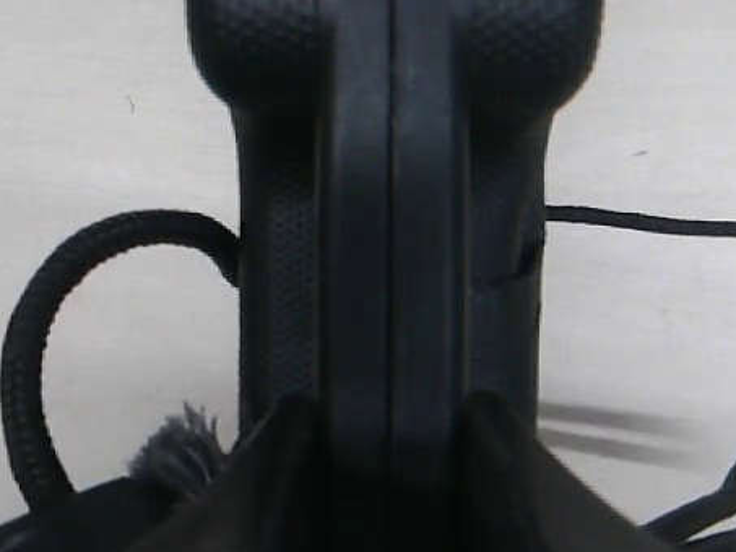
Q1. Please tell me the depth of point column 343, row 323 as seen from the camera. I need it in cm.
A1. 10.6 cm

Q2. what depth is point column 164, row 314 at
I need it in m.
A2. 0.332 m

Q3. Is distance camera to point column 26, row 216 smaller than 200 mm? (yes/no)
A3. no

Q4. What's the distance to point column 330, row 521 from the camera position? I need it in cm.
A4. 10.8 cm

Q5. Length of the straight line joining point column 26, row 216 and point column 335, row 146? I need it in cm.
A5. 26.8 cm

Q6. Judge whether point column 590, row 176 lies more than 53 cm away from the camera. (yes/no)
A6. no

